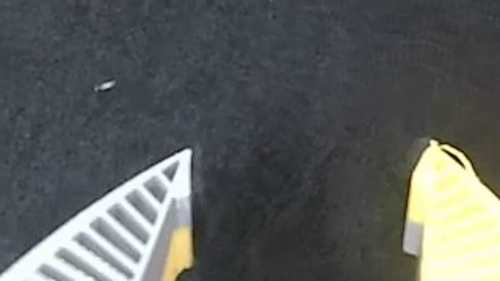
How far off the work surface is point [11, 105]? approximately 0.0 centimeters
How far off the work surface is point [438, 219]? approximately 3.7 centimeters
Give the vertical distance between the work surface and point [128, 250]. approximately 4.1 centimeters
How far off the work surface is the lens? approximately 15.2 centimeters
